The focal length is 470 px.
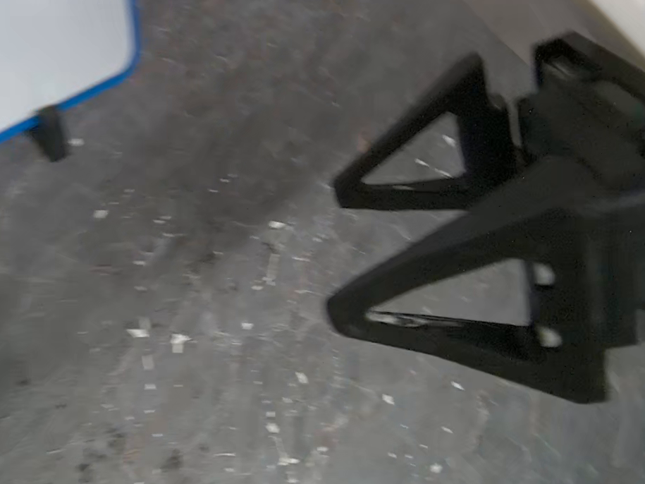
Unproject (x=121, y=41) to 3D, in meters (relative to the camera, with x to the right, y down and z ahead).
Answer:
(-0.127, -0.120, 0.291)

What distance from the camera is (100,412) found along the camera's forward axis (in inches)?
8.73

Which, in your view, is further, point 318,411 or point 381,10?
point 381,10

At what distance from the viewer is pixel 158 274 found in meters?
0.275

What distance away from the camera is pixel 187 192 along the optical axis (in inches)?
12.29

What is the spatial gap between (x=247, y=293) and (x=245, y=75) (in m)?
0.178

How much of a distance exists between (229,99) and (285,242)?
118 mm

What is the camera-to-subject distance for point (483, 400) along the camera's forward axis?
36.2 centimetres

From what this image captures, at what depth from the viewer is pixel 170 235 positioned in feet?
0.955

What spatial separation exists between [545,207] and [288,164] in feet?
0.828

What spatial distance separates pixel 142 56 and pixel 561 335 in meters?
0.316

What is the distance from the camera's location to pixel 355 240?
14.52 inches

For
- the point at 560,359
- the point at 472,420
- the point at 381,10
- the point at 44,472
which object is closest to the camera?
the point at 560,359

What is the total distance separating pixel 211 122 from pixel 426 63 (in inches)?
9.88

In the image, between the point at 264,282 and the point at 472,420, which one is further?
the point at 472,420

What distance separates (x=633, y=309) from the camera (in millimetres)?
143

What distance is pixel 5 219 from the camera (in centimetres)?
23.9

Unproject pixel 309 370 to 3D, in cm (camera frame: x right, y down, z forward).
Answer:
(-0.9, 7.5, 30.1)

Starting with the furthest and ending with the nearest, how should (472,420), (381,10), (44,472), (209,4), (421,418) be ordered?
(381,10)
(209,4)
(472,420)
(421,418)
(44,472)

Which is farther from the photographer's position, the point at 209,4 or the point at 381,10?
the point at 381,10

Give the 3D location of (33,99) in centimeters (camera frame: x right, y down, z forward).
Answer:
(-16.5, -7.9, 25.0)

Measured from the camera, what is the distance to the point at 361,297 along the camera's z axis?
0.165 meters

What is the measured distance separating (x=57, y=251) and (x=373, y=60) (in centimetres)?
33.9
